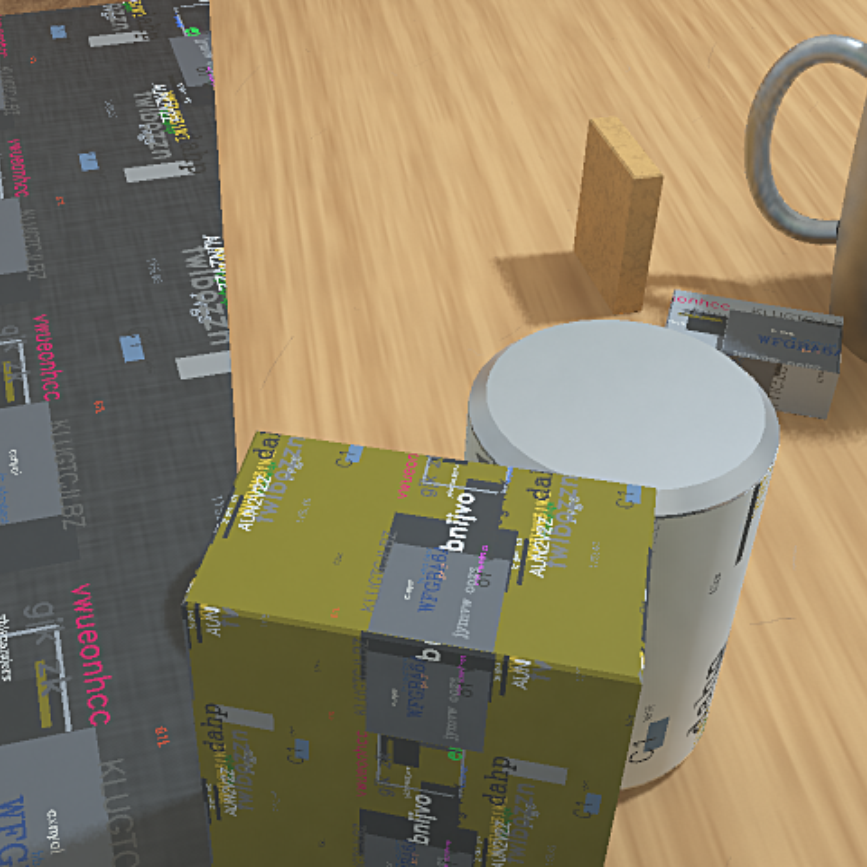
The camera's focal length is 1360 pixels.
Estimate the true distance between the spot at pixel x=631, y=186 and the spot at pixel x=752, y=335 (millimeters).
71 millimetres
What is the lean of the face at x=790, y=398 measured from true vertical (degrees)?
0°
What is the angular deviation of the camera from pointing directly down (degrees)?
50°
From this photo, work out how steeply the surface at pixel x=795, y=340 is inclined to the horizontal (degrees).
0°
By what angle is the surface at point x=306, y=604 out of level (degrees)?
0°
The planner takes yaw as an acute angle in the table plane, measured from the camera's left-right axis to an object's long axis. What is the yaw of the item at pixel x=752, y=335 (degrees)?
15°
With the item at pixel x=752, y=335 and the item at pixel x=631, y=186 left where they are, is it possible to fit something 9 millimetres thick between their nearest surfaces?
yes
